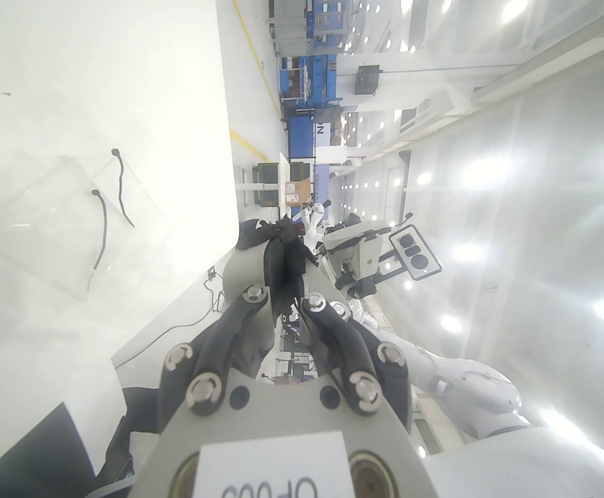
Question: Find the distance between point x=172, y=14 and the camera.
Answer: approx. 12.2 in

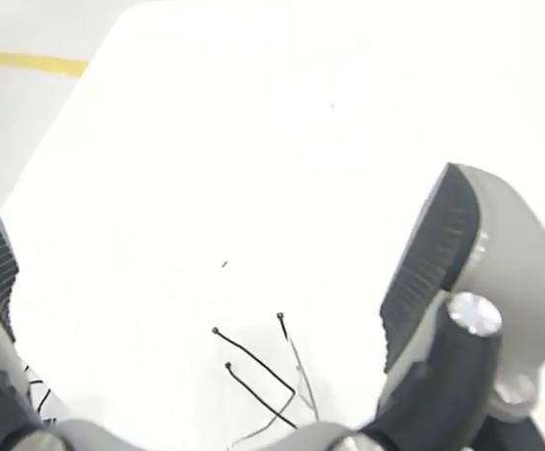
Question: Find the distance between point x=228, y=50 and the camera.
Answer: approx. 22.9 in

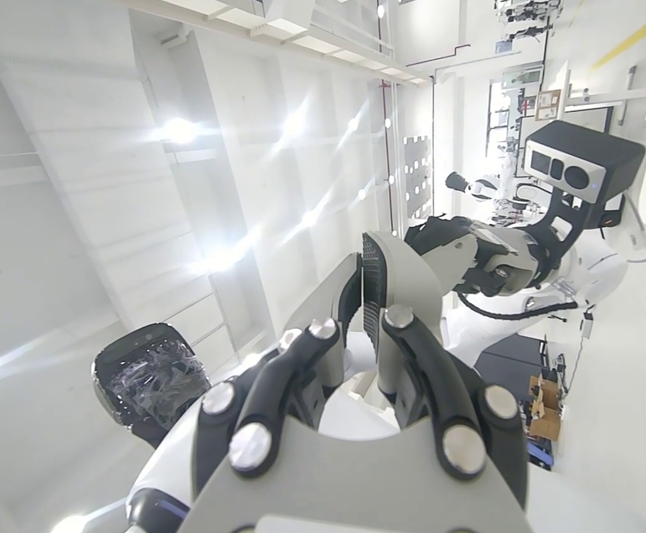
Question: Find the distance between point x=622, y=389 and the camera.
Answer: approx. 74.6 in

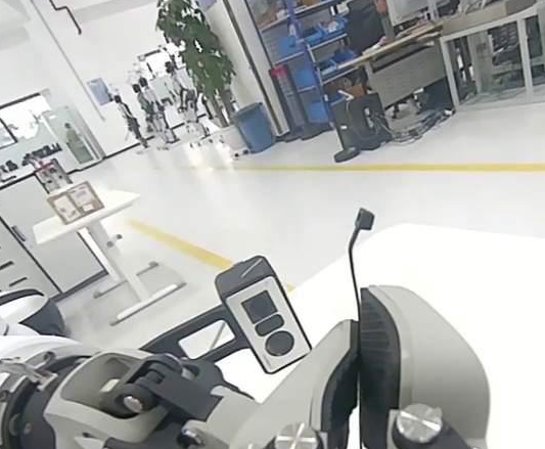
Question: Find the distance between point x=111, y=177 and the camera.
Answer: approx. 239.6 in

